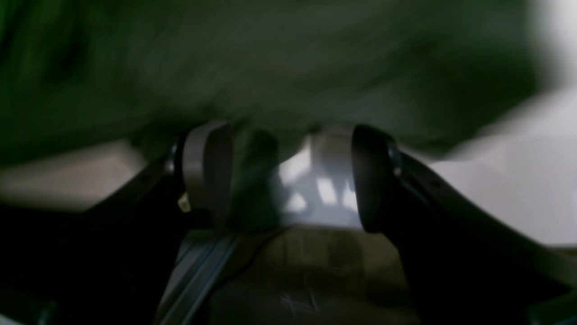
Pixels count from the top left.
Q: Roughly how far is the spot at pixel [569, 92] from the spot at pixel [540, 203] in the actual scene?
1: 3.5 cm
2: 16.8 cm
3: 1.6 cm
4: 7.7 cm
A: 4
Q: farther from camera: the spot at pixel [512, 206] or the spot at pixel [569, 92]?
1: the spot at pixel [569, 92]
2: the spot at pixel [512, 206]
A: 2
Q: Does the gap between the lens and the spot at pixel [83, 183] exceed 10 cm?
1: Yes
2: No
A: 1
Q: So how far away from us is the spot at pixel [482, 167] in this picture?
1: 9.6 cm
2: 16.2 cm
A: 2
